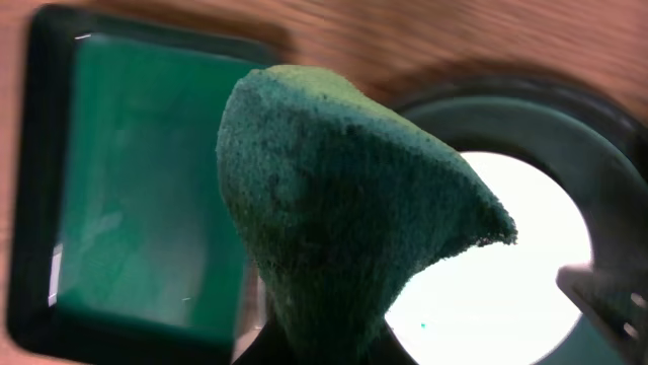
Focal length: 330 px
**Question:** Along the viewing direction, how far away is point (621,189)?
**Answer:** About 10.4 in

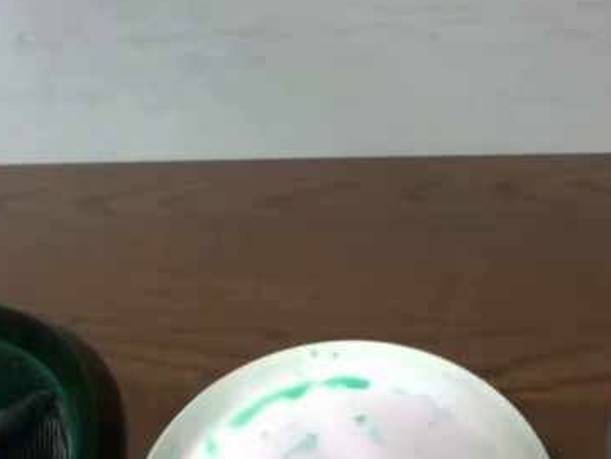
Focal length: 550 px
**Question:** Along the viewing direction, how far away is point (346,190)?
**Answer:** About 21.7 in

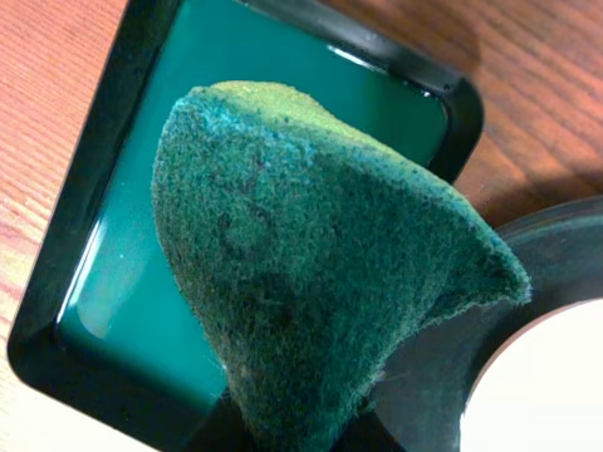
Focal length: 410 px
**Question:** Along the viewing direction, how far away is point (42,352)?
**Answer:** About 10.4 in

